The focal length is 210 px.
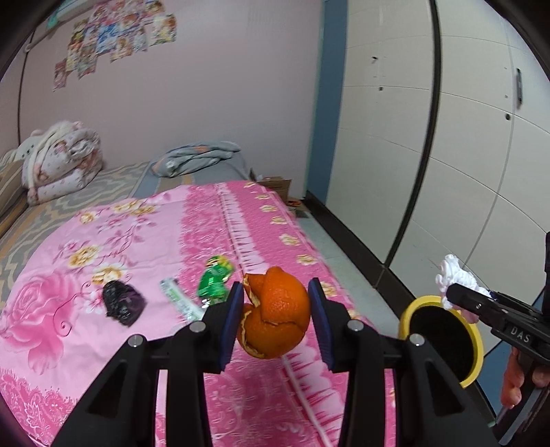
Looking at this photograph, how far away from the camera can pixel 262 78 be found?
4.310 feet

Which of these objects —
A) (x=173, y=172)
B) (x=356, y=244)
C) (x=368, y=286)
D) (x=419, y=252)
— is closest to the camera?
(x=419, y=252)

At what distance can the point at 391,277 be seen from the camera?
40.24 inches

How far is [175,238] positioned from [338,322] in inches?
19.66

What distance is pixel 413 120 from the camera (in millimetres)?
721

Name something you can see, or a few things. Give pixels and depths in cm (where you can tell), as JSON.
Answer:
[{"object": "dark purple wrapper", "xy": [122, 302], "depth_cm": 26.8}, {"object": "orange peel", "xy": [275, 314], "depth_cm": 9.9}, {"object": "green wrapper", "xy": [215, 280], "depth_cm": 34.4}, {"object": "diaper", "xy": [454, 275], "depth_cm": 14.3}, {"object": "white-green wrapper", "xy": [180, 297], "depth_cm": 30.9}, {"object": "pink bedsheet", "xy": [103, 344]}]

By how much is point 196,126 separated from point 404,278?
1.717 m

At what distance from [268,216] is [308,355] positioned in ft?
1.394

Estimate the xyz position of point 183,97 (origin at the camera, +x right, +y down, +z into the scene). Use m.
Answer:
(-0.692, -1.025, 1.233)

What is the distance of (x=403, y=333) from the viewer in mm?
340

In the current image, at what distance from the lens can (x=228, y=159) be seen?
4.326 feet

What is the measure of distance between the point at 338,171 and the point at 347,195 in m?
0.190

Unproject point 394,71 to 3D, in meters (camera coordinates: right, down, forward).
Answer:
(0.612, -0.839, 0.709)

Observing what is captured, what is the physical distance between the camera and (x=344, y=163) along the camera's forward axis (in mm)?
1320

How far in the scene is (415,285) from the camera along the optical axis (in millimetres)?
856

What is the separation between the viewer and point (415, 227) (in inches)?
33.11

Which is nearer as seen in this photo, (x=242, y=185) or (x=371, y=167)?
(x=242, y=185)

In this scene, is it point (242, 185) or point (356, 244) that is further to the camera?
point (356, 244)
